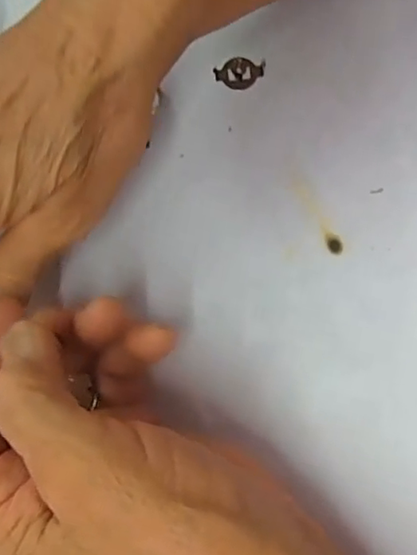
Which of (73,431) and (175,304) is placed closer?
(73,431)

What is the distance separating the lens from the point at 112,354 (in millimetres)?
224

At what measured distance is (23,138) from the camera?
0.196m

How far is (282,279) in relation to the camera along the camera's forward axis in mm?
250

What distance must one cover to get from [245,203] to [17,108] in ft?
0.326

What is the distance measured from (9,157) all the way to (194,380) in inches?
4.42

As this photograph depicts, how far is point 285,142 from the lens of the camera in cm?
26.0

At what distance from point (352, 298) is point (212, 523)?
121mm

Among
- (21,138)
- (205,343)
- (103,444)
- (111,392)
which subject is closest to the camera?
(103,444)

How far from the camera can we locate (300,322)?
9.79 inches

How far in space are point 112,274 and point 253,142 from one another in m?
0.085

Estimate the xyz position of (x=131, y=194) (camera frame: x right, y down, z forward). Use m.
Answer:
(-0.033, -0.037, 0.260)

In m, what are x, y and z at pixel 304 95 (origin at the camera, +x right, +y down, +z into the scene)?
(0.045, -0.084, 0.267)

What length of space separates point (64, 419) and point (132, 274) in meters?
0.094

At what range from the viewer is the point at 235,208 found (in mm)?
253

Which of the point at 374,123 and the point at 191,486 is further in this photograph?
the point at 374,123

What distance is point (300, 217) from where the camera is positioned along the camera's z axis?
0.253 m

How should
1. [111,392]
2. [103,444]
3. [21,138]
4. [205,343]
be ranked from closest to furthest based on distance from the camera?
1. [103,444]
2. [21,138]
3. [111,392]
4. [205,343]

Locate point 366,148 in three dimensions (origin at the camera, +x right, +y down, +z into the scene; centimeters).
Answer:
(7.1, -5.8, 25.9)

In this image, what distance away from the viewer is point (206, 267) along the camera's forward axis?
25.0 centimetres

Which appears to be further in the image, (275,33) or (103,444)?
(275,33)

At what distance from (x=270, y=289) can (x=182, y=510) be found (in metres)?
0.112

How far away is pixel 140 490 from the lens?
158 mm
